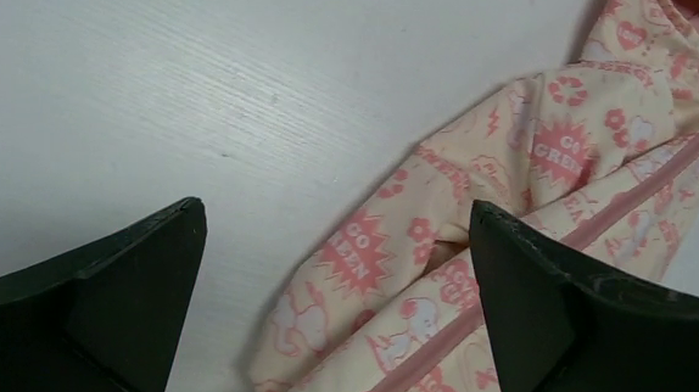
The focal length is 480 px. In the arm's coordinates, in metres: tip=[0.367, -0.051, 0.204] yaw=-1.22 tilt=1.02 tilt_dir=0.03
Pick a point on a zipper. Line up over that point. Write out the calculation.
Zipper: pixel (423, 362)
Going straight down, the gripper lands at: (218, 196)
Gap right in the picture ≈ 0.115 m
Gap up in the picture ≈ -0.105 m
Picture right, in the arm's axes = (cos(yaw), sin(yaw)) = (cos(-1.22), sin(-1.22)) = (0.344, -0.939)
Picture up, in the arm's axes = (-sin(yaw), cos(yaw)) = (0.939, 0.344)
Move = gap right × picture right + gap up × picture up = 0.115 × (0.344, -0.939) + (-0.105) × (0.939, 0.344) = (-0.059, -0.144) m
Goal = tip + move = (0.367, -0.051) + (-0.059, -0.144) = (0.308, -0.195) m
Distance to move = √((-0.059)² + (-0.144)²) = 0.156 m
Lined up to begin with (within 0.02 m)? 0.156 ≥ 0.02, so no
